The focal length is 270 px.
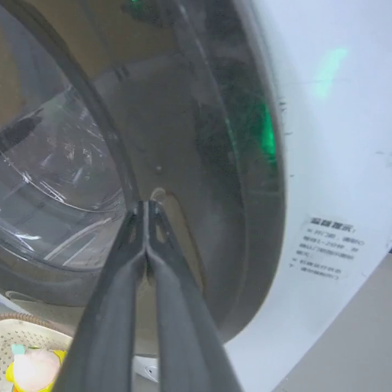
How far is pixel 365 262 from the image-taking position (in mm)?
178

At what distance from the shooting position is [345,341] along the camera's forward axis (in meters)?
0.617

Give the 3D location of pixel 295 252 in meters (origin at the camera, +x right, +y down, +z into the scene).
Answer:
(0.063, 0.036, 0.188)

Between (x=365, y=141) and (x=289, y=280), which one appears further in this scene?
(x=289, y=280)

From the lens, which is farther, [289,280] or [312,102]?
[289,280]

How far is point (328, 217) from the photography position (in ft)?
0.548

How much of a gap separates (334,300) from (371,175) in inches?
3.98

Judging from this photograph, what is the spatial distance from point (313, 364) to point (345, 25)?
63.7 cm

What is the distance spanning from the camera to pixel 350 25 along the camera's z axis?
0.112 metres

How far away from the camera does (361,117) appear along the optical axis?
0.430 feet

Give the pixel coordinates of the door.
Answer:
(11, 164)

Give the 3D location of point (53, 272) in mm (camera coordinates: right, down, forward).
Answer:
(-174, 95, 303)

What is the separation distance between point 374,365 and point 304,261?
567 millimetres

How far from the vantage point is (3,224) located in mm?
325

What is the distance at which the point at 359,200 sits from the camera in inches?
6.14

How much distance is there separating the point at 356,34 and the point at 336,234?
106 mm

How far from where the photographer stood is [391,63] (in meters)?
0.116

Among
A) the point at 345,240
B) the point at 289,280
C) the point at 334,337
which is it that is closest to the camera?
the point at 345,240
